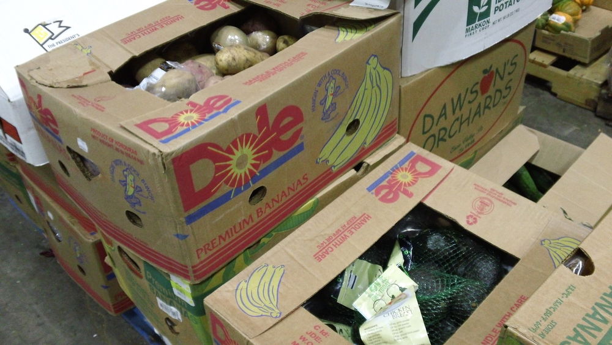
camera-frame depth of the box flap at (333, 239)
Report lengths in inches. 53.2 in
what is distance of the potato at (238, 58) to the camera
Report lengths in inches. 55.8 in
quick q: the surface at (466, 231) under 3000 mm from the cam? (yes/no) yes
